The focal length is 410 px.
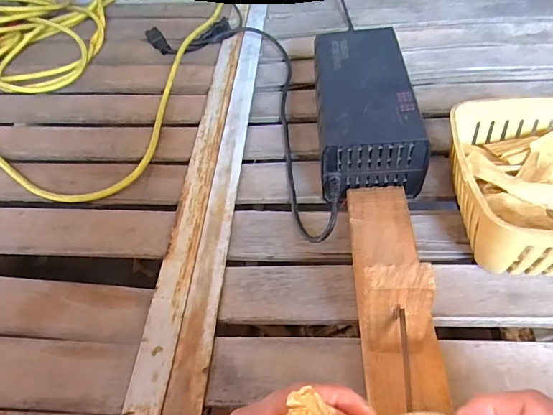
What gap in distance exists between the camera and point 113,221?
0.461 metres

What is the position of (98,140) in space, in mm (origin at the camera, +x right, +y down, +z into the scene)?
(-242, -91, 562)

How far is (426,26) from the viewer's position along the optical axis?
2.163 ft

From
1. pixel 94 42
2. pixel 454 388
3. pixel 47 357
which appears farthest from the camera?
pixel 94 42

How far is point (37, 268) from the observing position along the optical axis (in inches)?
32.47

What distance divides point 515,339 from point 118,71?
64.6cm

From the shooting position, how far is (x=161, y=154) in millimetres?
533

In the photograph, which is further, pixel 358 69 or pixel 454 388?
pixel 358 69

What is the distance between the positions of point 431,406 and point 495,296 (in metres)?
0.124

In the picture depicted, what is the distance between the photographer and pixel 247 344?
37.0cm

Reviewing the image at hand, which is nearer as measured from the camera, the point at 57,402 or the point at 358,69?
the point at 57,402

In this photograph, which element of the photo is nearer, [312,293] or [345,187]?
[312,293]

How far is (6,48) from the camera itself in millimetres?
674

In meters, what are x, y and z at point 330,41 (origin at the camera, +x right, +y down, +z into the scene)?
(0.066, -0.206, 0.513)

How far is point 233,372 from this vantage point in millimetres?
358

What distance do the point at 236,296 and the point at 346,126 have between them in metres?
0.198

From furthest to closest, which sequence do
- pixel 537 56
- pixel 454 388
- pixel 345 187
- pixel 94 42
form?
pixel 94 42 → pixel 537 56 → pixel 345 187 → pixel 454 388

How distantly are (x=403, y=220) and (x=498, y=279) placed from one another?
100 mm

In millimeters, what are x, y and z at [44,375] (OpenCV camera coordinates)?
(-205, 148, 366)

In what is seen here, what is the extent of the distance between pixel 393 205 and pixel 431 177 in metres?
0.089

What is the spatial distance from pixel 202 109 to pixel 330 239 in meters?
0.289

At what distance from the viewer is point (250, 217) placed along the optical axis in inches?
18.10

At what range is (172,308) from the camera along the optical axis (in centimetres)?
39.8
